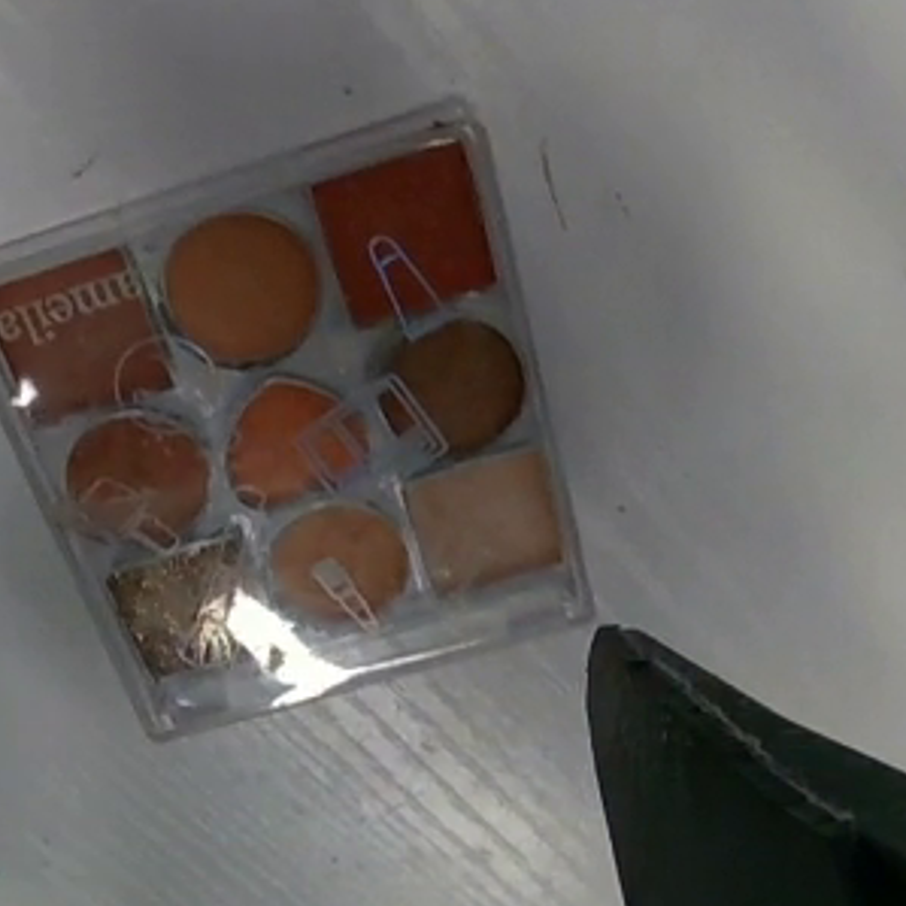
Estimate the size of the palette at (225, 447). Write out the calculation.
Actual size: about 6.5 cm
Edge pixels: (45, 502), (532, 356)
Size in the image = sqrt((532 - 45)^2 + (502 - 356)^2) = 508 px
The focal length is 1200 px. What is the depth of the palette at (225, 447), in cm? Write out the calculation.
Depth = focal length * actual size / size in the image = 1200 * 6.5 / 508 = 15.4 cm
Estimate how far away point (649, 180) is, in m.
0.144
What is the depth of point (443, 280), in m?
0.143
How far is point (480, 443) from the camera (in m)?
0.154
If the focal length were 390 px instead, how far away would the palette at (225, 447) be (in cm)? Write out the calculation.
Depth = focal length * actual size / size in the image = 390 * 6.5 / 508 = 5.0 cm
